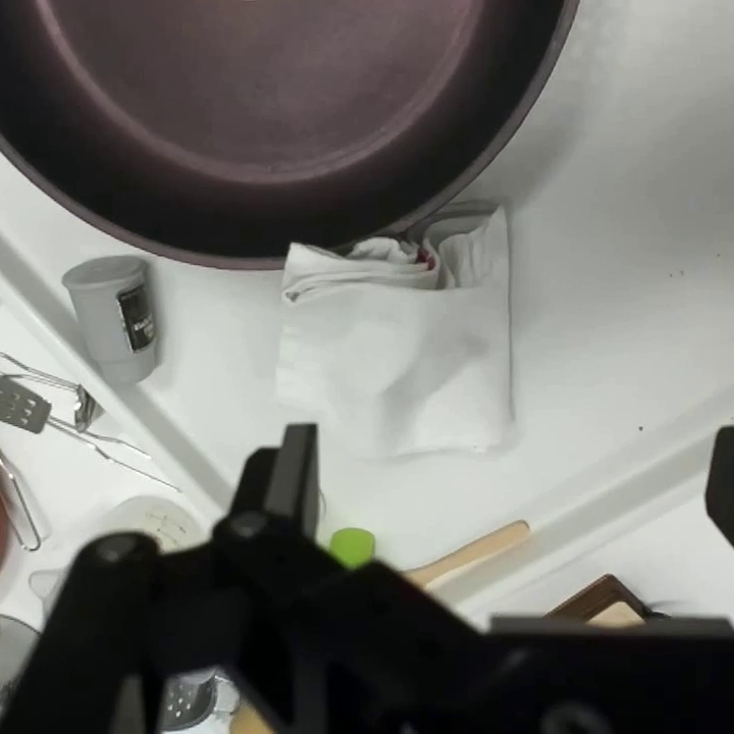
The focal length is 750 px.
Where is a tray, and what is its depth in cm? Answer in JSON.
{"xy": [721, 103], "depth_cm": 38.3}
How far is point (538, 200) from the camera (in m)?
0.41
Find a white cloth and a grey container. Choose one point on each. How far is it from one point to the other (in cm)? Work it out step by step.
White cloth: at (395, 312), depth ≈ 35.6 cm
Grey container: at (105, 281), depth ≈ 41.9 cm
Difference across the image ≈ 16.1 cm
Depth difference = 41.9 - 35.6 = 6.3 cm
Distance = sqrt(difference across the image^2 + depth difference^2) = sqrt(16.1^2 + 6.3^2) = 17.3 cm
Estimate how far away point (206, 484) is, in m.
0.49
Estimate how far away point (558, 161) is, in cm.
40.1
